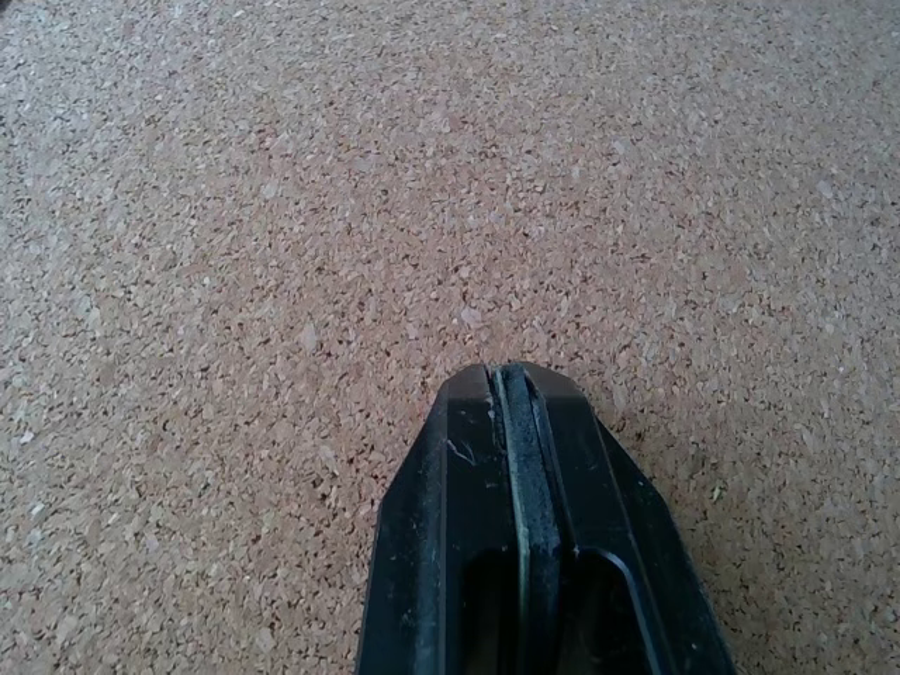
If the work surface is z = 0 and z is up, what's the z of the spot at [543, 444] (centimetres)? 3.2 cm.
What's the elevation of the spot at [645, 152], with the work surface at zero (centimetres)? 0.0 cm.
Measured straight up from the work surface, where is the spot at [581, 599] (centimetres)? 3.6 cm.
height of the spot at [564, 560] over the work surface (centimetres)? 3.8 cm.
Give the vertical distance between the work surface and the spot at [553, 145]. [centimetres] 0.0 cm.
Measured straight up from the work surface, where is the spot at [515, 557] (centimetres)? 3.8 cm.
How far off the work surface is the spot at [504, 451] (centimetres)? 3.3 cm.
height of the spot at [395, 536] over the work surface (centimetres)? 3.5 cm.
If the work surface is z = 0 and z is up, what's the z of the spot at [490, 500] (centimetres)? 3.7 cm.
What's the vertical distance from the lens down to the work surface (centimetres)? 10.2 cm.
